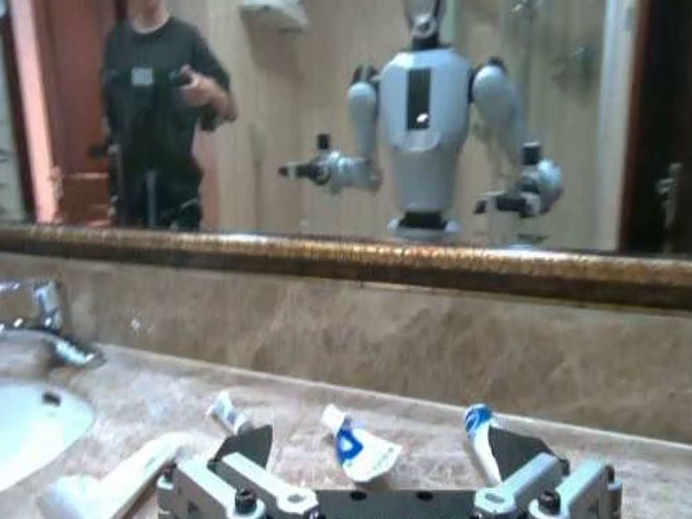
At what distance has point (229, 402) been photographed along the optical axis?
0.65 metres

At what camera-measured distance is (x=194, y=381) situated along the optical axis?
29.60 inches

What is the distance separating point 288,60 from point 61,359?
7.962ft

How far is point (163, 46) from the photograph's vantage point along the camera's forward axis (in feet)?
5.99

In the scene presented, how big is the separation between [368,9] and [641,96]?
1.80 metres

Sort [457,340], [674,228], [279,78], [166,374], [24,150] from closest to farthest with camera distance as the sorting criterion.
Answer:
1. [457,340]
2. [166,374]
3. [674,228]
4. [24,150]
5. [279,78]

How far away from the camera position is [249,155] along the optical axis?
2647mm

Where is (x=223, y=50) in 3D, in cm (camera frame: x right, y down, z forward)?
(-60.8, -77.6, 231.2)

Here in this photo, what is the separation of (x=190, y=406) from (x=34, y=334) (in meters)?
0.33

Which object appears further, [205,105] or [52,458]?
[205,105]

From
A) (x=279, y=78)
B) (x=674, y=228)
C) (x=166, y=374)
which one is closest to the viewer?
(x=166, y=374)

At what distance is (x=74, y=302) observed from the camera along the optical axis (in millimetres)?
926

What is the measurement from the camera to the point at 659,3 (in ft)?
4.42

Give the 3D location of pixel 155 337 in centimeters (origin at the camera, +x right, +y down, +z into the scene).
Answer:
(-35.6, 11.0, 85.0)

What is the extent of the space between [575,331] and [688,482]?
0.17 meters

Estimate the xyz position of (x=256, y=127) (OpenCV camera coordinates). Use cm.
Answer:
(-52.4, -58.2, 272.5)

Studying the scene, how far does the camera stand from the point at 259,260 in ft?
2.44

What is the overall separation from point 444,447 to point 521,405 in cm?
12.3

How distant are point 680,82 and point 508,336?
1142 millimetres

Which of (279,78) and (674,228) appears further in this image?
(279,78)

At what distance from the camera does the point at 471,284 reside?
61.4cm

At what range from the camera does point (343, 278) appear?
69.2cm

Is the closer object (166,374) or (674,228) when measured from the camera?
(166,374)
